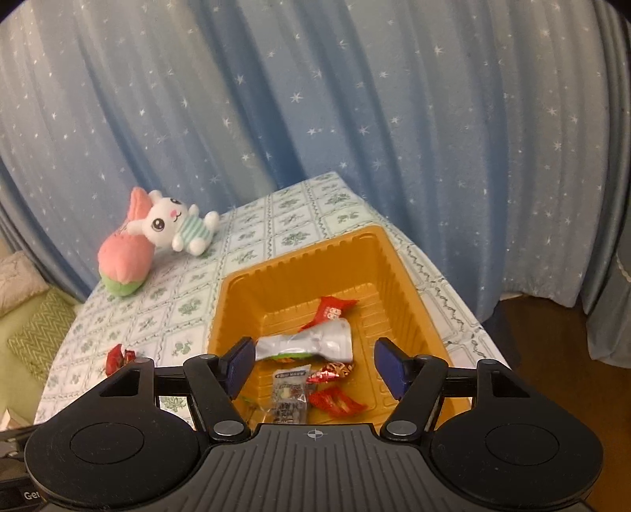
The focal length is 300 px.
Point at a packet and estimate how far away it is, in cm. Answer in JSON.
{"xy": [329, 340], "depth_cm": 30.0}
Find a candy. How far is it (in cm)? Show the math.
Position in the image: (331, 370)
Edge pixels: (307, 378), (353, 365)
Apparent span = sqrt((353 - 307)**2 + (378 - 365)**2) = 48 px
Physical span ~ 4.7 cm
Distance from the camera = focal length * physical span / apparent span = 300 * 4.7 / 48 = 29.4 cm
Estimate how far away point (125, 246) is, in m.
0.54
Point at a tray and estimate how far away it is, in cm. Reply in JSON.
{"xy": [275, 295], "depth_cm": 38.5}
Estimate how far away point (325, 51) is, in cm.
58.2
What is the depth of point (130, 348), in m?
0.44
